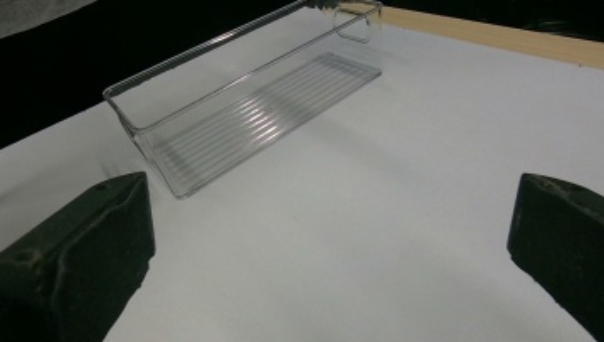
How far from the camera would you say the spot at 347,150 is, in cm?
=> 30.7 cm
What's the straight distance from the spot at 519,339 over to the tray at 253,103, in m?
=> 0.303 m
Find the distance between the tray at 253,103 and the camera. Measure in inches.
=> 15.3 in
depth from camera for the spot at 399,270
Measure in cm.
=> 21.9 cm
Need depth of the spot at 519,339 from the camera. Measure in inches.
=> 7.1 in
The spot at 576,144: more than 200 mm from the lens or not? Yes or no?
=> Yes
